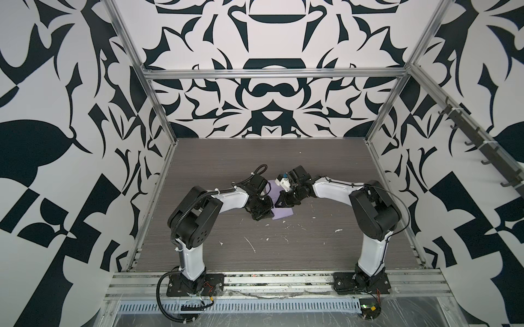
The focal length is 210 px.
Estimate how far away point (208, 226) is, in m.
0.52
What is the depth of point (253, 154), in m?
1.20
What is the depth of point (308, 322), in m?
0.69
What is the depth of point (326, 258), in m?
0.82
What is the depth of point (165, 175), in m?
1.10
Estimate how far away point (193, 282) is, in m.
0.64
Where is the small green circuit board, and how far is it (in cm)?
(371, 307), 71.7 cm
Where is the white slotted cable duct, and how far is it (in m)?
(137, 306), 0.717 m
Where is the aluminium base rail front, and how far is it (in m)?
(122, 285), 0.765 m
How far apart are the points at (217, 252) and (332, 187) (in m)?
0.54
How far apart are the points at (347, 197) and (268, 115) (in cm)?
72.0
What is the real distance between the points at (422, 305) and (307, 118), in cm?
93.0
